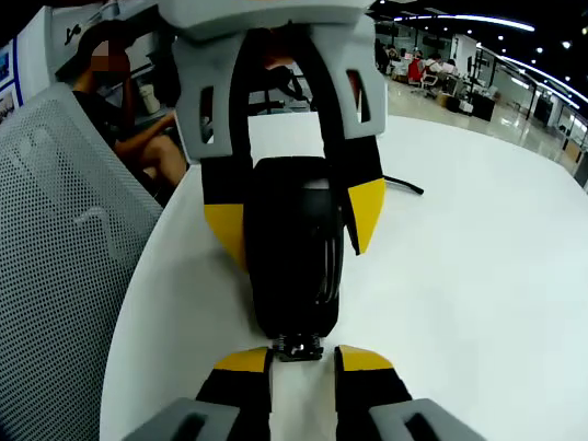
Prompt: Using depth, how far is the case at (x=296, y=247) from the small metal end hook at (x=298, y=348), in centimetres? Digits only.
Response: 5.9

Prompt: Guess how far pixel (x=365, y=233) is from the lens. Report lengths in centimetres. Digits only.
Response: 12.2

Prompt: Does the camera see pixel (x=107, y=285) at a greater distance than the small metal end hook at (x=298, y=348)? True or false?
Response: true

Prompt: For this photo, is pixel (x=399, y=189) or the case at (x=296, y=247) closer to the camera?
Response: case at (x=296, y=247)

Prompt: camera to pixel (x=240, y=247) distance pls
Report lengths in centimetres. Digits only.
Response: 12.0

